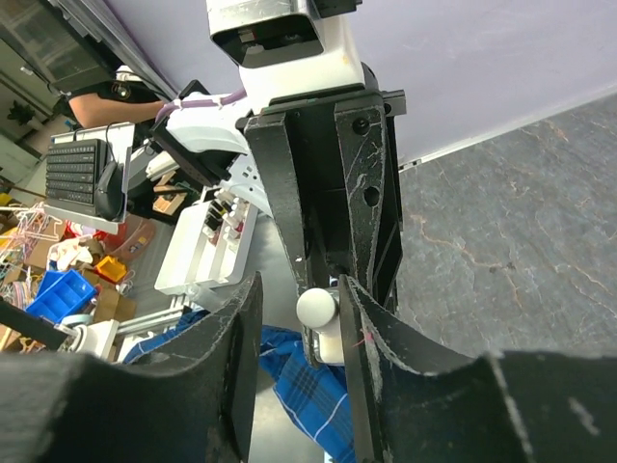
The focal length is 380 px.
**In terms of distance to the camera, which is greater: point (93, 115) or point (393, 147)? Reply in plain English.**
It would be point (93, 115).

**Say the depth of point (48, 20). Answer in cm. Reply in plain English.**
Somewhere near 61.7 cm.

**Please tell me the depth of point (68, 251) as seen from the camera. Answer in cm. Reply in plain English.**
Approximately 309.3 cm.

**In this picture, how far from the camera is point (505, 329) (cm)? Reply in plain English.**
53.7 cm or so.

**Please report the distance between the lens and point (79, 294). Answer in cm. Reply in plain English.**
250.3 cm, roughly.

